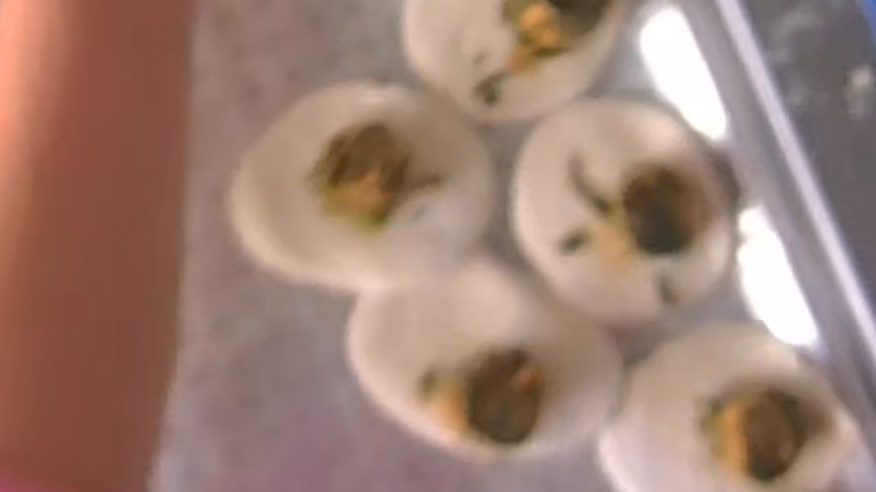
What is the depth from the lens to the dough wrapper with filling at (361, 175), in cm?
44.2
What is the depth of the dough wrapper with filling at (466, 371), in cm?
44.3
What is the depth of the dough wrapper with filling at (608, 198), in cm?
45.7
